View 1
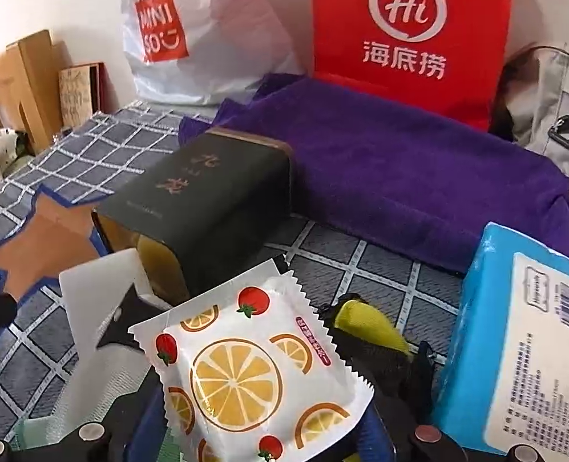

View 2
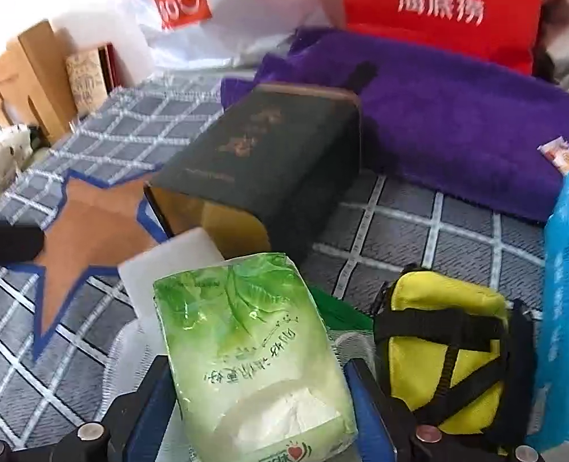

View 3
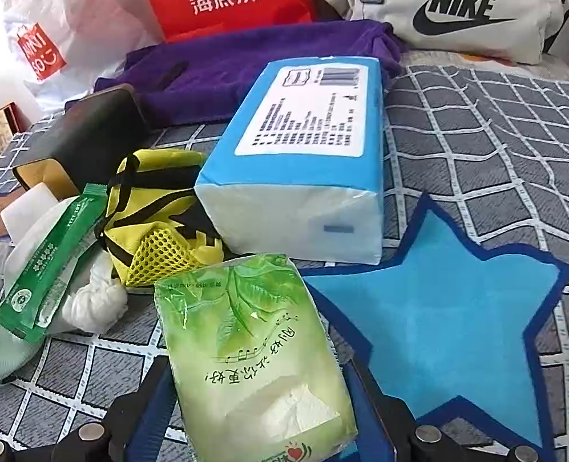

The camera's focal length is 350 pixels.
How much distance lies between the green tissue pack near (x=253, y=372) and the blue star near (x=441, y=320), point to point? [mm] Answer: 100
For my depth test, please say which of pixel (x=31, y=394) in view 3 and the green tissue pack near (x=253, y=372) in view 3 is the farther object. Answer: pixel (x=31, y=394) in view 3
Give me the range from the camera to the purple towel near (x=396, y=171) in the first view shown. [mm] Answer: 320
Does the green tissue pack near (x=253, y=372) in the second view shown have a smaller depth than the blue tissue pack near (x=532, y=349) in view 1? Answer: Yep.
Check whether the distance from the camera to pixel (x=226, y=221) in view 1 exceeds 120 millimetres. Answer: Yep.
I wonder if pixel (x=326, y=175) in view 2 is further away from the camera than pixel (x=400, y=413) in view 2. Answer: Yep.
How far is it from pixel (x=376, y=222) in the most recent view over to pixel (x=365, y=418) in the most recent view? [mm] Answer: 94
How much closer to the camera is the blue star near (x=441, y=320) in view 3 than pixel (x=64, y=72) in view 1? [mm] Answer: 549
